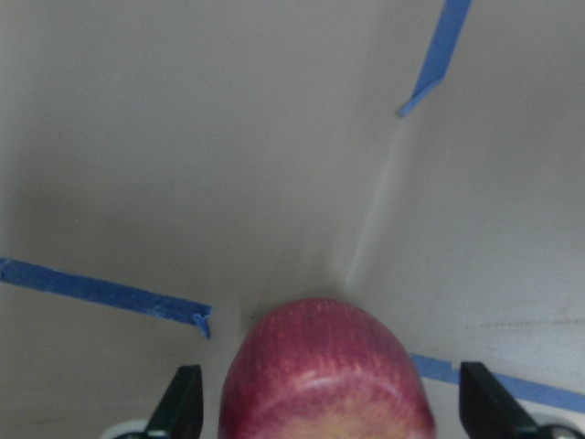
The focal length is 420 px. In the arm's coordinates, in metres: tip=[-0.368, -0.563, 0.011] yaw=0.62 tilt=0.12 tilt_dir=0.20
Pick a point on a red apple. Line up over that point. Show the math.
Red apple: pixel (320, 370)
Going straight down, the gripper lands at: (327, 373)
Gap right in the image ~ -0.007 m
Gap up in the image ~ 0.017 m
Image right, in the arm's axes = (cos(yaw), sin(yaw)) = (cos(0.62), sin(0.62)) = (0.814, 0.581)
Image up, in the arm's axes = (-sin(yaw), cos(yaw)) = (-0.581, 0.814)
Move = gap right * image right + gap up * image up = -0.007 * (0.814, 0.581) + 0.017 * (-0.581, 0.814) = (-0.016, 0.010) m
Goal = tip + move = (-0.368, -0.563) + (-0.016, 0.010) = (-0.384, -0.553) m
Distance to move = sqrt((-0.016)**2 + 0.010**2) = 0.019 m
Lined up before the move (within 0.02 m)? 0.019 < 0.02, so yes
